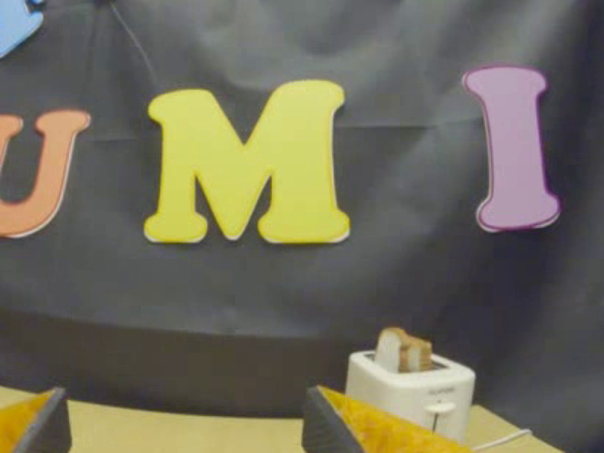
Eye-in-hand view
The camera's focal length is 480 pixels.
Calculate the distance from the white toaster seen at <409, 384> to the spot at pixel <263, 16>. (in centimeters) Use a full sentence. From the white toaster seen at <409, 384> to the spot at pixel <263, 16> it is 77.5cm.
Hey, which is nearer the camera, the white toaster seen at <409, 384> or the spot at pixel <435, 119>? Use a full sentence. Between the spot at pixel <435, 119> and the white toaster seen at <409, 384>, the nearer to the camera turns out to be the white toaster seen at <409, 384>.
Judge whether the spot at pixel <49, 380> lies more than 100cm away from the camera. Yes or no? no
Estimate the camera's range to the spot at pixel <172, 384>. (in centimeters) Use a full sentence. The camera is separated from the spot at pixel <172, 384> by 77.6cm.
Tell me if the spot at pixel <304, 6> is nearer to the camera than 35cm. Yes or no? no
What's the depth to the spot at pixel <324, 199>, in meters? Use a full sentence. Measured from the camera, the spot at pixel <324, 199> is 0.789m away.
